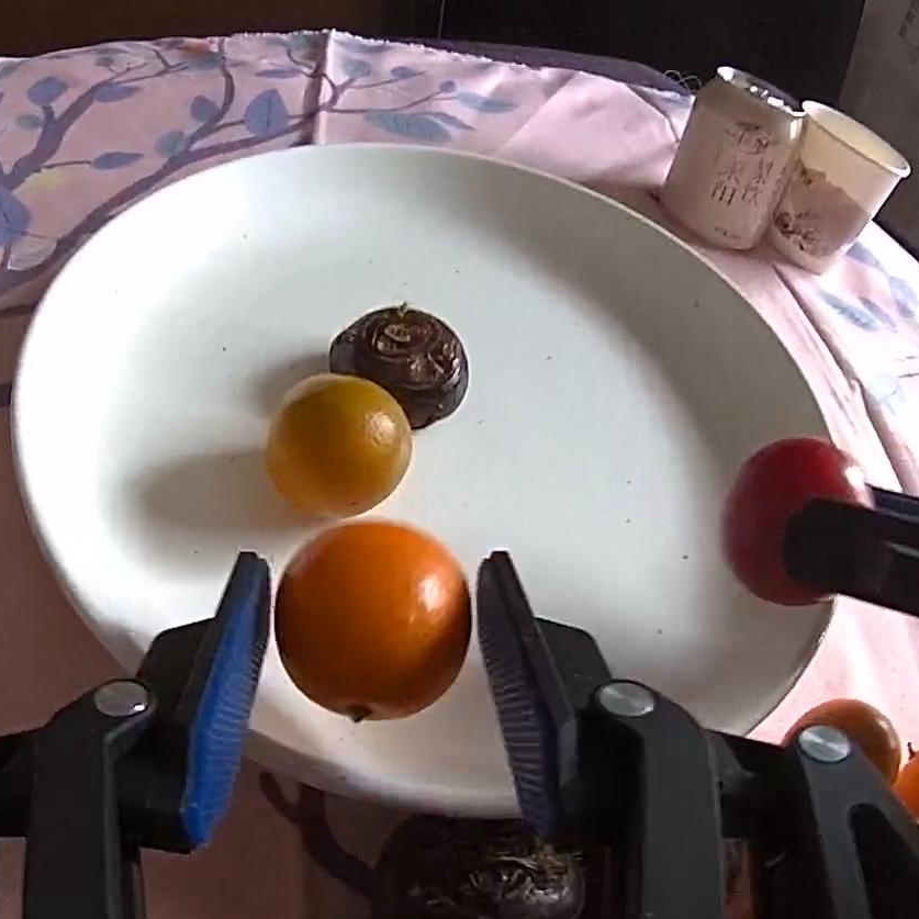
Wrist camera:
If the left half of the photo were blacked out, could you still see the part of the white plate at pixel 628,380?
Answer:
yes
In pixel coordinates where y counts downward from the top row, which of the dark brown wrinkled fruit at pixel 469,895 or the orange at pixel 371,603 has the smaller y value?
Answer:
the orange
